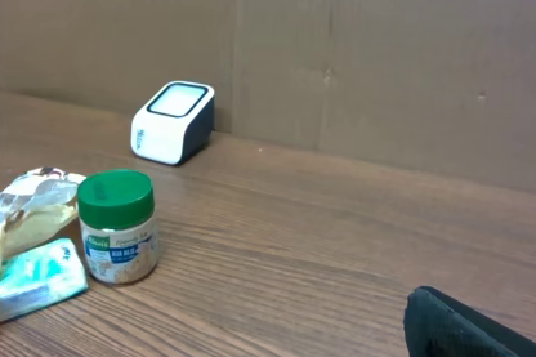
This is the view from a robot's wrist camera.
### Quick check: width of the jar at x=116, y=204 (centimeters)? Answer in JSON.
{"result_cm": 6.3}

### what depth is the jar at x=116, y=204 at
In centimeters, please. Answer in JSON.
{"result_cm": 34.2}

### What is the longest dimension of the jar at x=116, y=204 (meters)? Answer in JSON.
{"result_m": 0.101}

